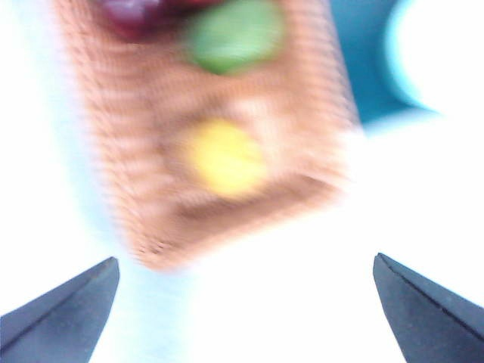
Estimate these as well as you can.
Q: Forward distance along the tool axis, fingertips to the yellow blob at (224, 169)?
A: 171mm
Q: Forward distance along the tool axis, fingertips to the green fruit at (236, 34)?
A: 204mm
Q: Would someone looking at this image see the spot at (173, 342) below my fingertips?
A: yes
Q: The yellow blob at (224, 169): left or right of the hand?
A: left
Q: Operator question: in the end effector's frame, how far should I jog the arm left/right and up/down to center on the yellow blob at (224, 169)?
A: 21mm left / 21mm down
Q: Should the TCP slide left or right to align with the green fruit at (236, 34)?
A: left
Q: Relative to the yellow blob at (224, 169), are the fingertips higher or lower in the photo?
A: lower
